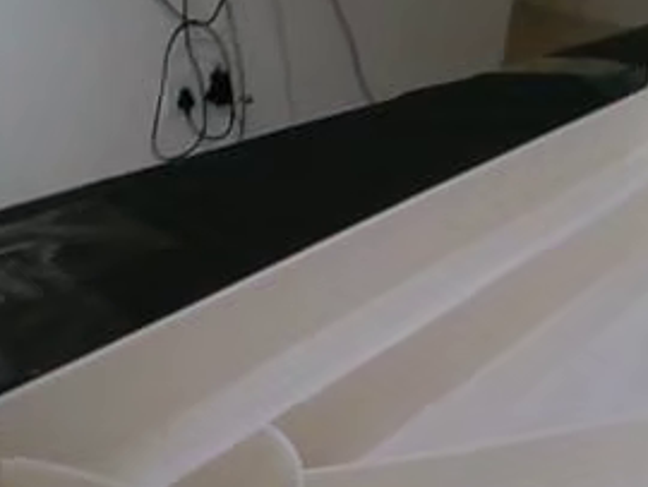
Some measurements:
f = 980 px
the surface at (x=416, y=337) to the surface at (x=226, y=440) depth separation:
0.058 m
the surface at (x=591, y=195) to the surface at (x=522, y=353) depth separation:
0.102 m
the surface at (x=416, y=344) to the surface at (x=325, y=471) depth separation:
0.069 m
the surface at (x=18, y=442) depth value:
0.209 m
